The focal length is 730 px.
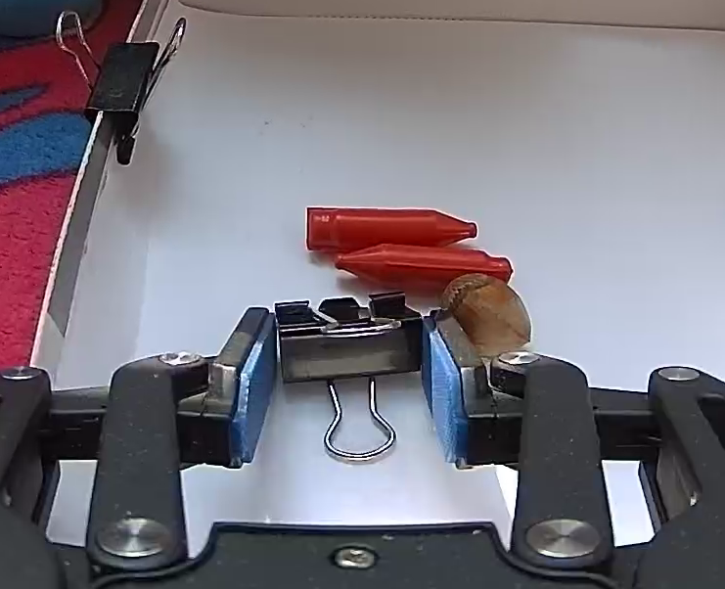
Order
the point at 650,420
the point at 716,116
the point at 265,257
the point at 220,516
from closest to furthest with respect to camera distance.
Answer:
the point at 650,420, the point at 220,516, the point at 265,257, the point at 716,116

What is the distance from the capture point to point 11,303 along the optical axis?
18.1 centimetres

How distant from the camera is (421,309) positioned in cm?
19.0

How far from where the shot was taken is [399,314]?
0.174 meters

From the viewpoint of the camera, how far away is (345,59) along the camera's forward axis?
25.2cm

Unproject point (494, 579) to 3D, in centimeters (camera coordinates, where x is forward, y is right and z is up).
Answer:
(6.2, 1.2, -2.6)

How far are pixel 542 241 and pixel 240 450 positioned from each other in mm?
130

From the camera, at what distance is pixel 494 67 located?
25.6 centimetres

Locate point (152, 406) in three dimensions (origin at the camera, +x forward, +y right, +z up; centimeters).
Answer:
(9.1, -2.7, -1.5)

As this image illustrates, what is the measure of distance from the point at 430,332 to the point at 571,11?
0.194m

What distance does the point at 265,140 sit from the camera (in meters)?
0.224

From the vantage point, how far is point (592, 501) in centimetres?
7.2

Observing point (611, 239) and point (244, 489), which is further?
point (611, 239)

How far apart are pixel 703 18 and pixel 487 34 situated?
105 millimetres

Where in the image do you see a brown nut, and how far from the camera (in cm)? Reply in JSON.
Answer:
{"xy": [489, 310], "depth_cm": 17.4}

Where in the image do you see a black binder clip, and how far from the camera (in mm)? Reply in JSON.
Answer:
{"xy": [349, 350], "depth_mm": 167}

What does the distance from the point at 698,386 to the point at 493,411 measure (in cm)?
3.0

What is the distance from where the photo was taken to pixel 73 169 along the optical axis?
0.697 ft
